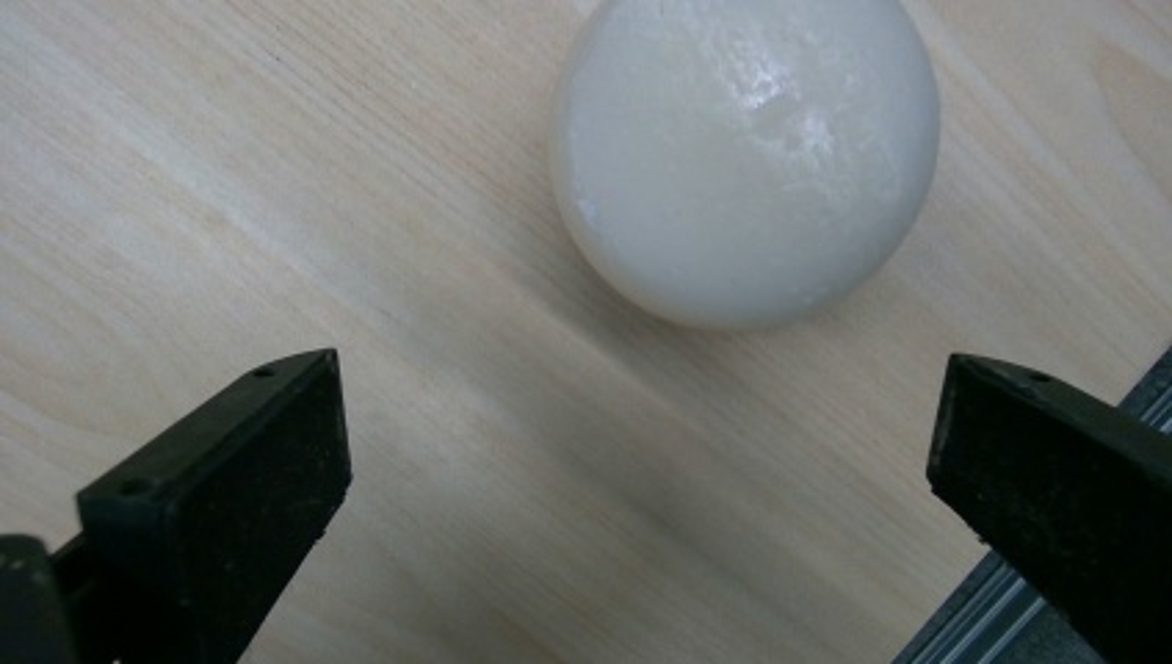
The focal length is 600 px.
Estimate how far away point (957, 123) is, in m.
0.13
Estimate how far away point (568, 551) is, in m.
0.14
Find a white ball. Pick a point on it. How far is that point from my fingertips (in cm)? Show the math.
Where the fingertips would meet: pixel (632, 366), depth: about 11.2 cm
White ball: pixel (747, 153), depth: about 9.1 cm
Forward = object depth - fingertip depth = 9.1 - 11.2 = -2.1 cm
Right of the fingertips: about 1.6 cm
Down from the fingertips: about -3.4 cm
Straight-line distance = sqrt(forward^2 + right^2 + down^2) = sqrt((-2.1)^2 + 1.6^2 + (-3.4)^2) = 4.3 cm
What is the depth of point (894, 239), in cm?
9.7
